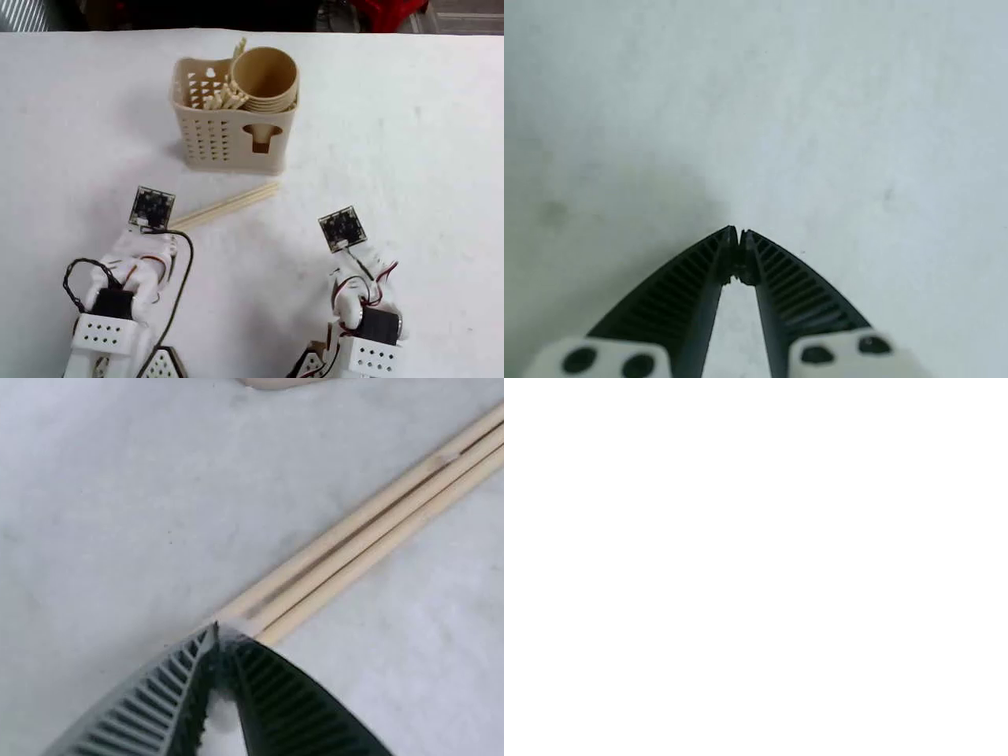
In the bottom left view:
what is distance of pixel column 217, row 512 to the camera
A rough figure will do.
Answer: The camera is 159 millimeters from pixel column 217, row 512.
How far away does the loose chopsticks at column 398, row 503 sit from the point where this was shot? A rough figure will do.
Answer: Looks like 153 millimeters.
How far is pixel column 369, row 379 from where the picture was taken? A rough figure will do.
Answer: Roughly 170 millimeters from the viewpoint.
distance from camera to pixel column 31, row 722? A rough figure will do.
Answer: Estimated at 144 millimeters.
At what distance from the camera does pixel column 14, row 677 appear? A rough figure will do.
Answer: Close to 148 millimeters.
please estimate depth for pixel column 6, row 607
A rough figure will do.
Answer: The depth is 156 millimeters.
